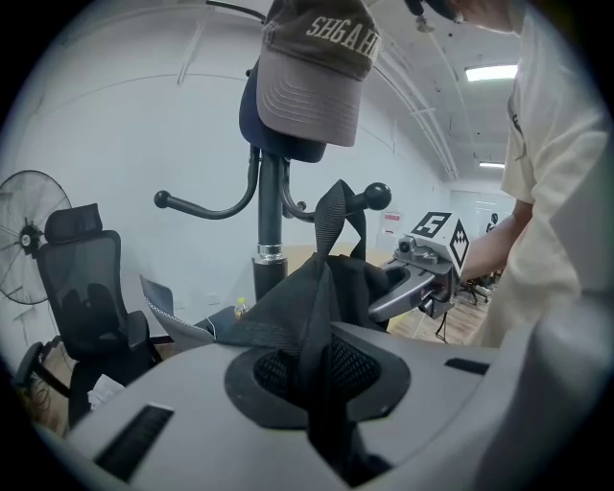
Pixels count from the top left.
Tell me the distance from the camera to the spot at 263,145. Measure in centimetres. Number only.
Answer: 13.6
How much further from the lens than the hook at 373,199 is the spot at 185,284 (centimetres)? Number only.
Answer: 76.8
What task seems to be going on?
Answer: Handling a black bag at a coat rack
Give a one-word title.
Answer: Hanging
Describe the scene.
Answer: A fisheye view shows a black coat rack with caps hanging at the top and a black strap or bag below. A person in a light shirt stands on the right by a handheld device with black-and-white markers. An office chair and a large fan stand against the white wall on the left.
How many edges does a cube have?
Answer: Twelve edges
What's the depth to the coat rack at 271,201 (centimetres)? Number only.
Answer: 16.6
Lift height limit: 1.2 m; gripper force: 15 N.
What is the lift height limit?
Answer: The lift height limit is 1.2 m.
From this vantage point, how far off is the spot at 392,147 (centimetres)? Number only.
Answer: 174.2
